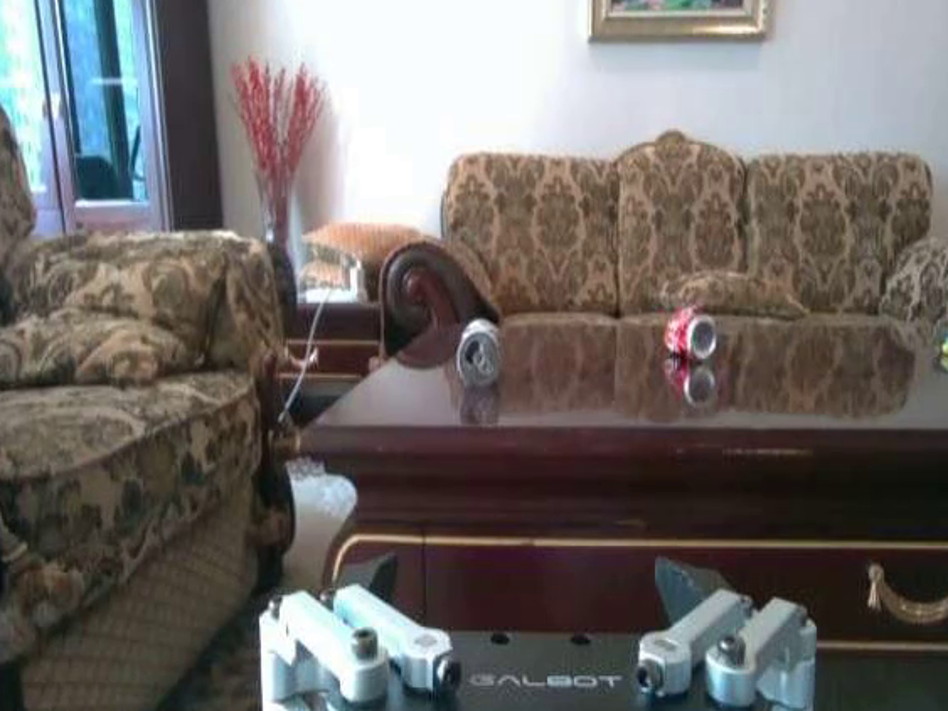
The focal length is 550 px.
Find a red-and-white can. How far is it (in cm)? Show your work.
Location: (689, 329)
Edge pixels: (667, 325), (716, 341)
Size in pixels = √((716 - 667)² + (341 - 325)²) = 52 px
True size ≈ 8.5 cm
Depth = focal length × true size / size in pixels = 550 × 8.5 / 52 = 89.9 cm
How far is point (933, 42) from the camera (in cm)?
246.9
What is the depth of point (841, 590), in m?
0.607
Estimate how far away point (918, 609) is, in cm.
60.7
